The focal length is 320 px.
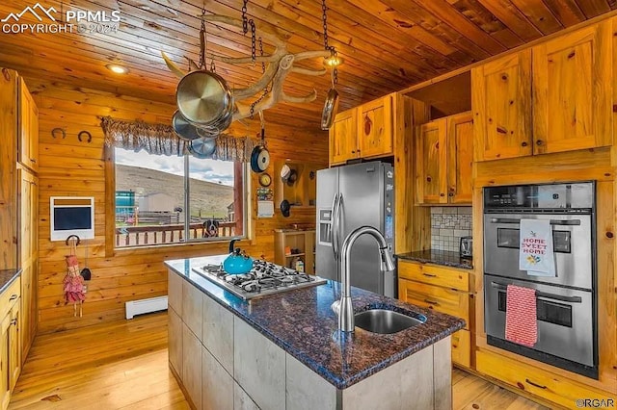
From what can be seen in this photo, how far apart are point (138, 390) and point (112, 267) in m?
1.78

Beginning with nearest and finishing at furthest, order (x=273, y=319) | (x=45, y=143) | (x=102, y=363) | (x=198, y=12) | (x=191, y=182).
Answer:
(x=273, y=319) < (x=198, y=12) < (x=102, y=363) < (x=45, y=143) < (x=191, y=182)

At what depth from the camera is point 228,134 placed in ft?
14.6

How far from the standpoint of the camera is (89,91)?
11.6ft

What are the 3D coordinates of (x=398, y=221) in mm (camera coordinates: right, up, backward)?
(857, -160, -3016)

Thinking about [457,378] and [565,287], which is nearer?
[565,287]

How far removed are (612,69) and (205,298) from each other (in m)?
2.68

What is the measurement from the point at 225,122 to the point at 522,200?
2003 millimetres

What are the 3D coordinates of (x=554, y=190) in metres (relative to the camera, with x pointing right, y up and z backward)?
(1.56, 0.09, -2.01)

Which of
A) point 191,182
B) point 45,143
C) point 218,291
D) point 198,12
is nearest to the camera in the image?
point 218,291

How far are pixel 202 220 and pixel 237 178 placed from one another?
0.82 meters

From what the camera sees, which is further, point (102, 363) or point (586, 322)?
point (102, 363)

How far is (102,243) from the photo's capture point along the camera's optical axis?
141 inches

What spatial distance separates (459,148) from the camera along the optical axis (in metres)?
2.77

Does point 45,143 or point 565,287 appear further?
point 45,143

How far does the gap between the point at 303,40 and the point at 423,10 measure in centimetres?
94

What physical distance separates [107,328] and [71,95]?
2.56 meters

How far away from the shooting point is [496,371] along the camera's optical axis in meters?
2.29

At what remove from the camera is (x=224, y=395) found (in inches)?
61.9

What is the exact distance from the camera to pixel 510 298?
2170 mm

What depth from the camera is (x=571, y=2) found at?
2.07 metres

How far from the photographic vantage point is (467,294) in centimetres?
247

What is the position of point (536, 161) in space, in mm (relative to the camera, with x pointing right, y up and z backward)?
(1542, 297, -2145)
